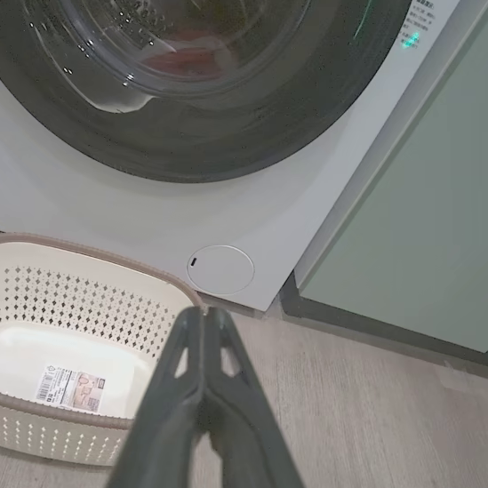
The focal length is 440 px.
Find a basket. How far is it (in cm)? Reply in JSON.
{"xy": [36, 341], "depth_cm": 61.3}
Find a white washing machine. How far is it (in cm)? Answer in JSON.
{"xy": [150, 100], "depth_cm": 53.0}
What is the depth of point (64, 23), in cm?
51.2
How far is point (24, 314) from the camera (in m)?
0.612
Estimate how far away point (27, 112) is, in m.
0.573
